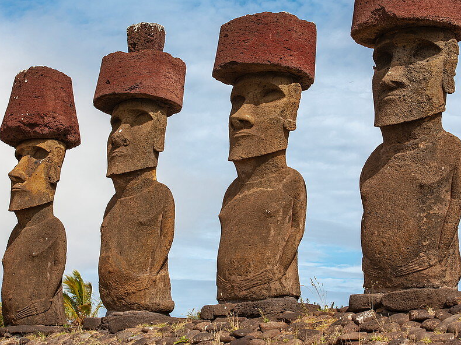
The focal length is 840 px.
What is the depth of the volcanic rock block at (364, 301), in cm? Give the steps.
Edges: (348, 304), (381, 301)
Physical span ~ 36.2 cm
Span in pixels = sqrt((381 - 348)**2 + (304 - 301)**2) = 33 px
Distance from the camera = focal length * physical span / span in pixels = 840 * 36.2 / 33 = 921.5 cm
